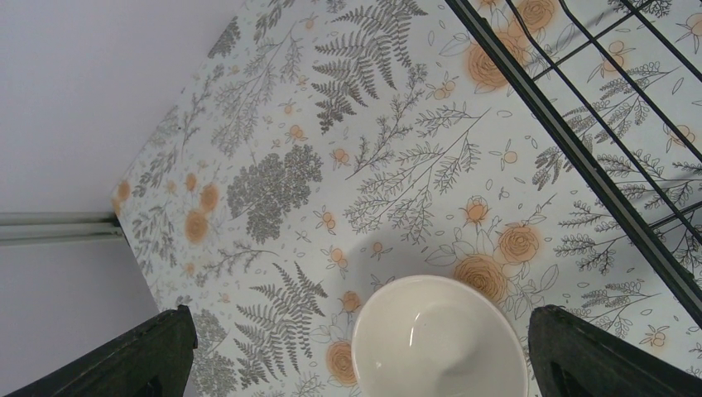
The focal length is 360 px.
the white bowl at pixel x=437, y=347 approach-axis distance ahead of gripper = 134mm
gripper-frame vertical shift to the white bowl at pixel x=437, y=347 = 154mm down
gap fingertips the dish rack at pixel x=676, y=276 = 108mm
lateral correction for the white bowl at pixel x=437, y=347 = Right
